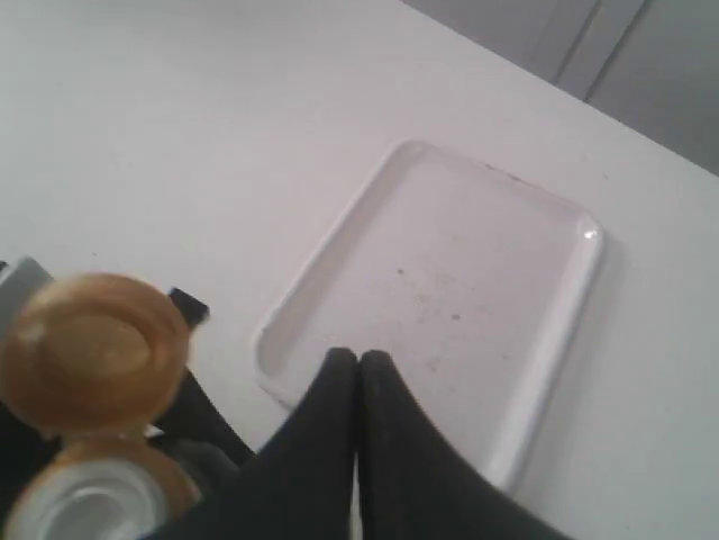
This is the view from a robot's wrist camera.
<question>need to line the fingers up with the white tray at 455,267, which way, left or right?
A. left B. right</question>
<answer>B</answer>
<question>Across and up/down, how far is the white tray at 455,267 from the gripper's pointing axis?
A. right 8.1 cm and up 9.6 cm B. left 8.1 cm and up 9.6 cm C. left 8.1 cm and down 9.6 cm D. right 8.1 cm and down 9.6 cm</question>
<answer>D</answer>
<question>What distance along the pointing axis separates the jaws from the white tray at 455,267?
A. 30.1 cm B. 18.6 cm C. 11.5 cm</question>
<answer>A</answer>
